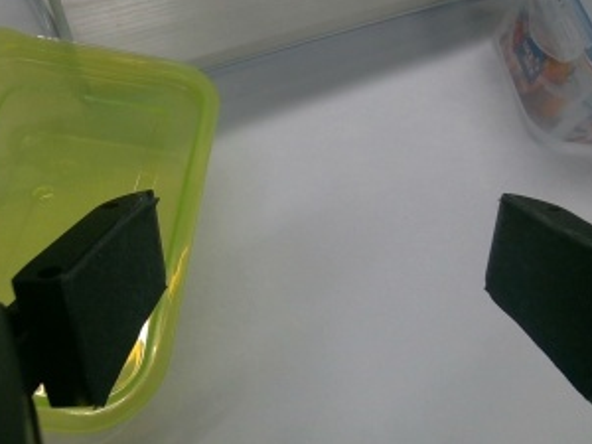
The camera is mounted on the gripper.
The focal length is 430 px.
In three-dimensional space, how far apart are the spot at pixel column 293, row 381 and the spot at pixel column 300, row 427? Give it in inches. 0.7 in
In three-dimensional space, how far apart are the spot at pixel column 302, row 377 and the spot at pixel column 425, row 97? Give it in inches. 7.9 in
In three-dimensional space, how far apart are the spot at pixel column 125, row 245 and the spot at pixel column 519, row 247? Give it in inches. 3.3 in
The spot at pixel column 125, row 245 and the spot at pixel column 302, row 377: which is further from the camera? the spot at pixel column 302, row 377
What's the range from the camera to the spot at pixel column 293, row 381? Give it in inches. 7.2 in
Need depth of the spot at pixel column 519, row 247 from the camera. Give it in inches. 3.7 in
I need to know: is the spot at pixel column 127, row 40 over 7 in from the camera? yes
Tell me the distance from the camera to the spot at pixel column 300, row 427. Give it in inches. 6.9 in
